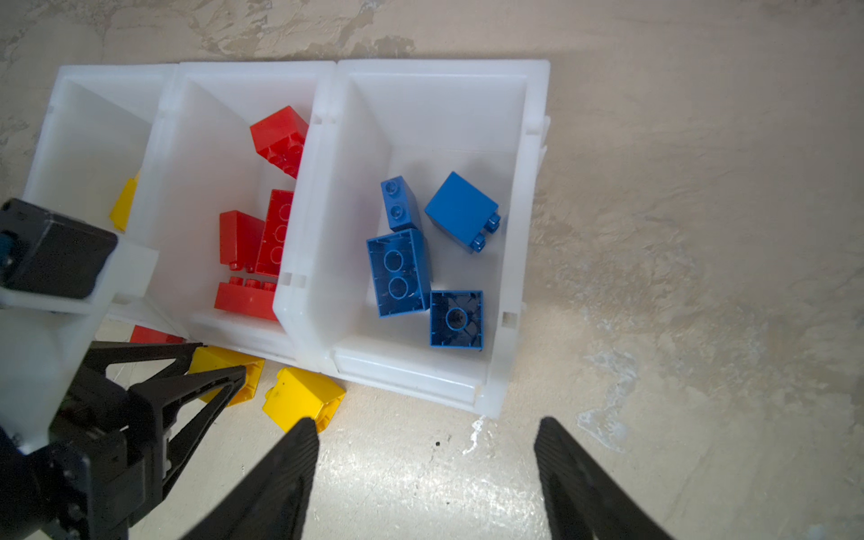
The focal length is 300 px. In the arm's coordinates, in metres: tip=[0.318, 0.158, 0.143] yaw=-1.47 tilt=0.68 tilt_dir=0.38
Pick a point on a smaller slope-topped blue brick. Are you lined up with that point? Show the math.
Smaller slope-topped blue brick: at (463, 212)
Going straight down, the gripper lands at: (460, 390)
Gap right in the picture ≈ 0.003 m
Gap up in the picture ≈ 0.103 m
Picture right, in the arm's axes = (cos(yaw), sin(yaw)) = (cos(-1.47), sin(-1.47)) = (0.101, -0.995)
Picture up, in the arm's axes = (-sin(yaw), cos(yaw)) = (0.995, 0.101)
Move = gap right × picture right + gap up × picture up = 0.003 × (0.101, -0.995) + 0.103 × (0.995, 0.101) = (0.103, 0.007) m
Goal = tip + move = (0.318, 0.158) + (0.103, 0.007) = (0.421, 0.165) m
Distance to move = √(0.103² + 0.007²) = 0.103 m
Lined up (within 0.02 m)? 0.103 ≥ 0.02, so no
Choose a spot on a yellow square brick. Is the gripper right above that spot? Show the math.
Yellow square brick: at (304, 394)
Going straight down, the gripper lands at: (460, 390)
Gap right in the picture ≈ -0.108 m
Gap up in the picture ≈ -0.009 m
Picture right, in the arm's axes = (cos(yaw), sin(yaw)) = (cos(-1.47), sin(-1.47)) = (0.101, -0.995)
Picture up, in the arm's axes = (-sin(yaw), cos(yaw)) = (0.995, 0.101)
Move = gap right × picture right + gap up × picture up = -0.108 × (0.101, -0.995) + (-0.009) × (0.995, 0.101) = (-0.020, 0.107) m
Goal = tip + move = (0.318, 0.158) + (-0.020, 0.107) = (0.298, 0.265) m
Distance to move = √((-0.020)² + 0.107²) = 0.109 m
Lined up (within 0.02 m)? 0.109 ≥ 0.02, so no
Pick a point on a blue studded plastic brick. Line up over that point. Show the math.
Blue studded plastic brick: at (397, 252)
Going straight down, the gripper lands at: (460, 390)
Gap right in the picture ≈ -0.036 m
Gap up in the picture ≈ 0.077 m
Picture right, in the arm's axes = (cos(yaw), sin(yaw)) = (cos(-1.47), sin(-1.47)) = (0.101, -0.995)
Picture up, in the arm's axes = (-sin(yaw), cos(yaw)) = (0.995, 0.101)
Move = gap right × picture right + gap up × picture up = -0.036 × (0.101, -0.995) + 0.077 × (0.995, 0.101) = (0.073, 0.044) m
Goal = tip + move = (0.318, 0.158) + (0.073, 0.044) = (0.391, 0.202) m
Distance to move = √(0.073² + 0.044²) = 0.085 m
Lined up already (within 0.02 m)? 0.085 ≥ 0.02, so no
